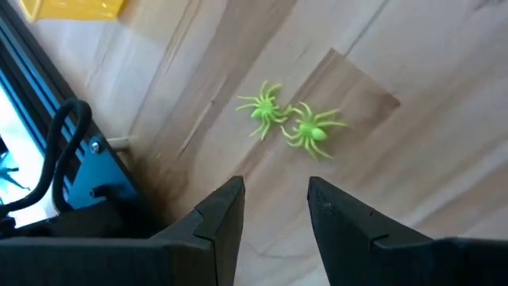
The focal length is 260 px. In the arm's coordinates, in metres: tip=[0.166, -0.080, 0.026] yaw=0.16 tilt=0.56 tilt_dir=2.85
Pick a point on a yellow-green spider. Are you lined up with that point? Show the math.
Yellow-green spider: pixel (311, 133)
Spot straight below the gripper: (309, 171)
Offset right in the image ~ 0.001 m
Offset up in the image ~ 0.021 m
Image right, in the arm's axes = (cos(yaw), sin(yaw)) = (cos(0.16), sin(0.16)) = (0.987, 0.159)
Image up, in the arm's axes = (-sin(yaw), cos(yaw)) = (-0.159, 0.987)
Move = offset right * image right + offset up * image up = 0.001 * (0.987, 0.159) + 0.021 * (-0.159, 0.987) = (-0.002, 0.021) m
New position = tip + move = (0.166, -0.080) + (-0.002, 0.021) = (0.164, -0.059) m
Distance to move = sqrt((-0.002)**2 + 0.021**2) = 0.021 m
Lined up (within 0.02 m)? 0.021 >= 0.02, so no
